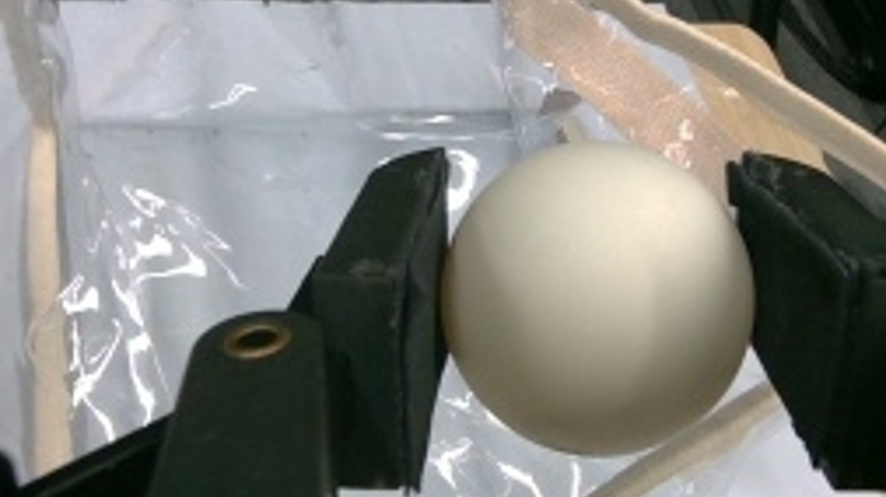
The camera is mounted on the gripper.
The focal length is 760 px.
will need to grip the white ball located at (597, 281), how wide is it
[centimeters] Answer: 3.6 centimetres
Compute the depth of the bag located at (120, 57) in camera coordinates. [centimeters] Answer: 34.2 centimetres
